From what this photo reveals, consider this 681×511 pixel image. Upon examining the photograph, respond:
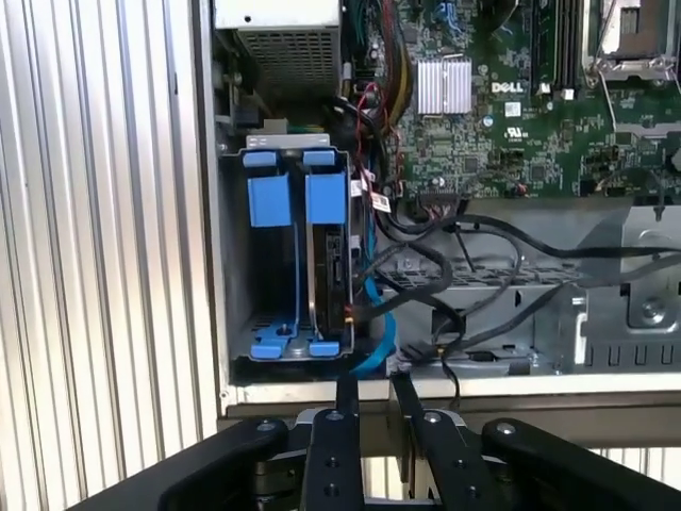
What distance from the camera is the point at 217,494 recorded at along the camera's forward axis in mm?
89

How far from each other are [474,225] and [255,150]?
0.235 metres

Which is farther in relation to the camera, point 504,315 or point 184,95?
point 184,95

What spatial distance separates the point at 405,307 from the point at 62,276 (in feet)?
1.005

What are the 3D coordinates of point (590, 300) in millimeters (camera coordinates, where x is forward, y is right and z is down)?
(295, 177, 28)

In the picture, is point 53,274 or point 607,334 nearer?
point 607,334

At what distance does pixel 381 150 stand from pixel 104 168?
24.6cm

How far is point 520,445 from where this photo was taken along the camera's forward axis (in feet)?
0.300

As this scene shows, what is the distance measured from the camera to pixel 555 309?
0.265 metres

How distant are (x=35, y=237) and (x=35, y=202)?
0.102ft

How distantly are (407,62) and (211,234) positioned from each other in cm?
18.1

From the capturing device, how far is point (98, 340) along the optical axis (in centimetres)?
37.8

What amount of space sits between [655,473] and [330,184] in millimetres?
442

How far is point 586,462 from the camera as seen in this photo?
0.083 m

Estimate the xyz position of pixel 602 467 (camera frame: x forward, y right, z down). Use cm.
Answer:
(8.1, 5.1, 4.0)

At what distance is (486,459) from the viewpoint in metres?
0.096

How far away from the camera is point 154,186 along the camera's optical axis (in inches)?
14.58

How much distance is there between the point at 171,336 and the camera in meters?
0.380

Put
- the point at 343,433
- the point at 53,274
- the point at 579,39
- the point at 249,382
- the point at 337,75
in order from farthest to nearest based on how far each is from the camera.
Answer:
the point at 53,274, the point at 579,39, the point at 337,75, the point at 249,382, the point at 343,433

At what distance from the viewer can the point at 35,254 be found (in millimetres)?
372

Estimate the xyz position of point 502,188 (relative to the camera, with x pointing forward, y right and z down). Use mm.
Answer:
(370, 143, -63)

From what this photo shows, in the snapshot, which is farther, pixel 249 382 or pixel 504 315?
pixel 504 315

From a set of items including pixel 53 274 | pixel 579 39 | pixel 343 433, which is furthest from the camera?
pixel 53 274
